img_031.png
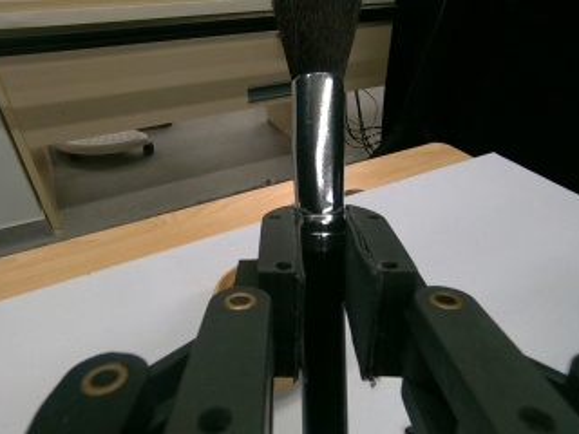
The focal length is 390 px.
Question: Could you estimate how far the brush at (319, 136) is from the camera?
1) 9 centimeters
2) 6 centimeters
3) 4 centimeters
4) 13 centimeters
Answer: 1) 9 centimeters

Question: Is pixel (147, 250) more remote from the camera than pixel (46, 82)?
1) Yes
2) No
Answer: 2) No

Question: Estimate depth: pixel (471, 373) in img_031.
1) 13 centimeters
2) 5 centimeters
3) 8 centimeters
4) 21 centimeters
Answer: 2) 5 centimeters

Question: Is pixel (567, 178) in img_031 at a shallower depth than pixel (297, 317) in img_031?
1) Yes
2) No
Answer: 2) No

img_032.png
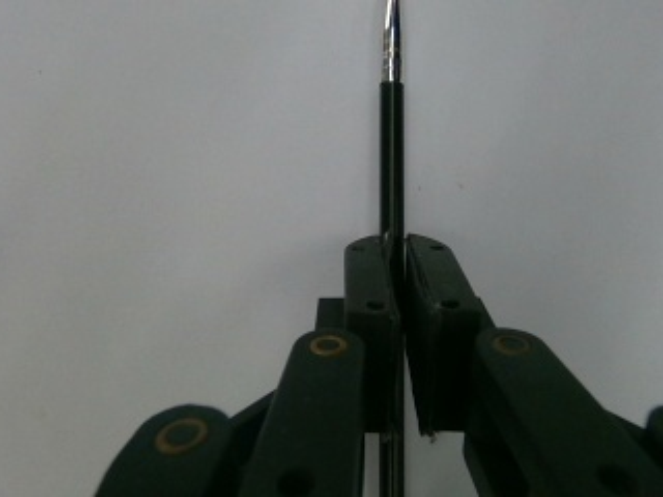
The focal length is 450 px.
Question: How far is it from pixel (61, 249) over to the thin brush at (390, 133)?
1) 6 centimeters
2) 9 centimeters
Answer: 2) 9 centimeters

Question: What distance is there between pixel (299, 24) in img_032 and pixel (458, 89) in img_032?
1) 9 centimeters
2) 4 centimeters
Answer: 2) 4 centimeters

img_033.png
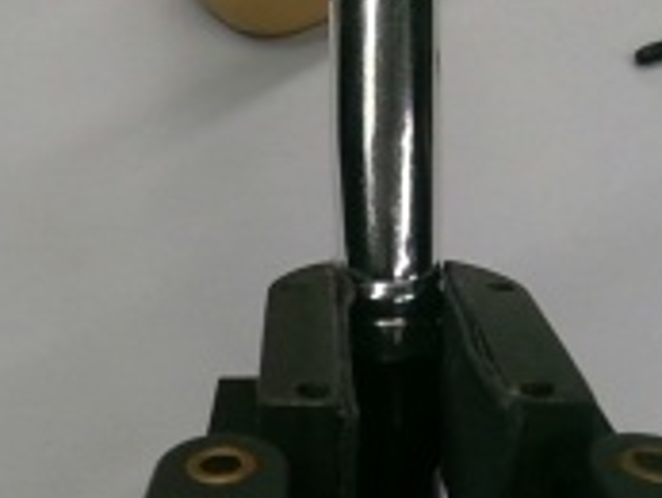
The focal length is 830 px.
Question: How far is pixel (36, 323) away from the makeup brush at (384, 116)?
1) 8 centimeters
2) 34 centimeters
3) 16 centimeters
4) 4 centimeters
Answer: 3) 16 centimeters

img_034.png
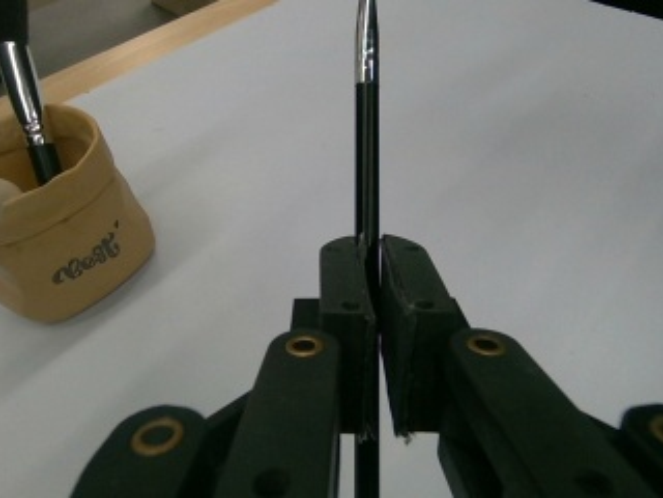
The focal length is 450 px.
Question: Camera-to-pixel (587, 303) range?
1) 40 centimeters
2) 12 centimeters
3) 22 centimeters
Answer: 3) 22 centimeters

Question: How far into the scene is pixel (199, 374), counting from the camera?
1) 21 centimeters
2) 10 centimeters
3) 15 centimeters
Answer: 1) 21 centimeters

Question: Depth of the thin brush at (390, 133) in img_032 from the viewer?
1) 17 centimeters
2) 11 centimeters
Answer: 2) 11 centimeters

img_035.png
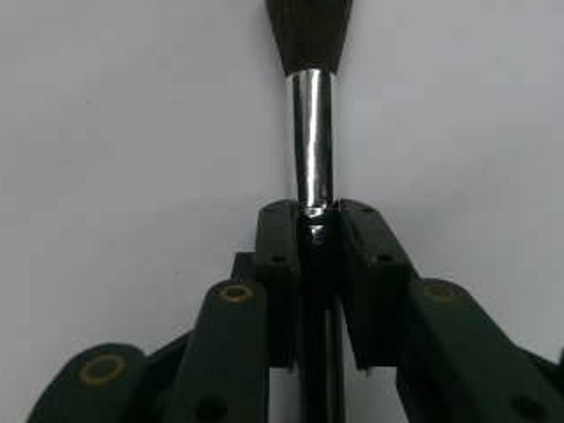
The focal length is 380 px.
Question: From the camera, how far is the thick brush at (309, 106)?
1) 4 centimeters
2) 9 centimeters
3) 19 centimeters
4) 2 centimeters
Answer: 2) 9 centimeters

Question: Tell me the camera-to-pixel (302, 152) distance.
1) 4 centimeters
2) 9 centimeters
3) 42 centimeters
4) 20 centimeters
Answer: 2) 9 centimeters

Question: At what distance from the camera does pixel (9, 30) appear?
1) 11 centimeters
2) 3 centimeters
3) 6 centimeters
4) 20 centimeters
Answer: 1) 11 centimeters

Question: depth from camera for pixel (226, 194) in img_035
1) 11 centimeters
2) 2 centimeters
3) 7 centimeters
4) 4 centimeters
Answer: 1) 11 centimeters

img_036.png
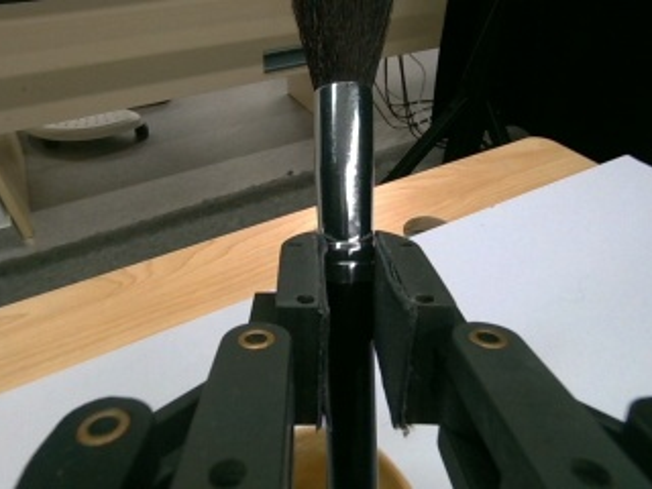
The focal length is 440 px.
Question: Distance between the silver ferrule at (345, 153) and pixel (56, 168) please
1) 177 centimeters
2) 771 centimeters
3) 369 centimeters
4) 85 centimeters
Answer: 1) 177 centimeters

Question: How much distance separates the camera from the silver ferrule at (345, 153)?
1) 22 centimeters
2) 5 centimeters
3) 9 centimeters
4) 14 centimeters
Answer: 3) 9 centimeters

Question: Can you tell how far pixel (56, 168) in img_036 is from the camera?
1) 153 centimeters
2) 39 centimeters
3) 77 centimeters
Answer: 1) 153 centimeters

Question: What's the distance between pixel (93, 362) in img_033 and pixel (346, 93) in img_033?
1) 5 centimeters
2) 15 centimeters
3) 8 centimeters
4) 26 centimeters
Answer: 2) 15 centimeters

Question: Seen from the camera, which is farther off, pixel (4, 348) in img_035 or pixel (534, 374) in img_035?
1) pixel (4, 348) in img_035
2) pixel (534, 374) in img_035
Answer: 1) pixel (4, 348) in img_035

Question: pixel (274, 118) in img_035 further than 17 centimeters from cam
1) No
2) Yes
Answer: 1) No

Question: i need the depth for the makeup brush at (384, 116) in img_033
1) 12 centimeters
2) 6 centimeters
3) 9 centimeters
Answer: 3) 9 centimeters

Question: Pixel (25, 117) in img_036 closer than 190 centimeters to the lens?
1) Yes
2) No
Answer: 1) Yes

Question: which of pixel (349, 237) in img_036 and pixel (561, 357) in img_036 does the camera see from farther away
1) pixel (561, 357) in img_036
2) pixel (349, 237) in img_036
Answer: 1) pixel (561, 357) in img_036

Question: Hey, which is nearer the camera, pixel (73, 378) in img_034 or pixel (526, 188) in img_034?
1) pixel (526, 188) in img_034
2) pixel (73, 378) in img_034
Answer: 2) pixel (73, 378) in img_034

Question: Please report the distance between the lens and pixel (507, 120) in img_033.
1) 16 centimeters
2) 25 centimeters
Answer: 2) 25 centimeters

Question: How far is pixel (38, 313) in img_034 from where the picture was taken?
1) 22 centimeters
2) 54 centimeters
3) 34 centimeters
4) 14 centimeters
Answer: 1) 22 centimeters

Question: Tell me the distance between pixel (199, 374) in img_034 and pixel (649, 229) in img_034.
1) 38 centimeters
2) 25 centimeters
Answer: 2) 25 centimeters

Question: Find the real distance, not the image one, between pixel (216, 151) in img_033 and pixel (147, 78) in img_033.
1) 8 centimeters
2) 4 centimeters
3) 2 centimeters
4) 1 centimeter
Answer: 2) 4 centimeters

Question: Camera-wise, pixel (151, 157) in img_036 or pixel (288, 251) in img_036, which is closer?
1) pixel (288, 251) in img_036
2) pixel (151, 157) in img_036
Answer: 1) pixel (288, 251) in img_036

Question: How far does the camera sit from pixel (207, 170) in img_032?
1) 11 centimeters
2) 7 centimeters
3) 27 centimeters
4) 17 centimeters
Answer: 1) 11 centimeters

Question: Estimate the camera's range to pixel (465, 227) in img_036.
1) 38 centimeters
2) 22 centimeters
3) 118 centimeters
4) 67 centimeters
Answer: 1) 38 centimeters

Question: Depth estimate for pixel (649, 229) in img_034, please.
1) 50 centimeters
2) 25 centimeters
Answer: 2) 25 centimeters

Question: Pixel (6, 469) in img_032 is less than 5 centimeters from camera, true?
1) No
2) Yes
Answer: 1) No

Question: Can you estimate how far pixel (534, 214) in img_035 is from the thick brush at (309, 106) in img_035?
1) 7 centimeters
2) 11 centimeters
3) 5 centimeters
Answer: 1) 7 centimeters

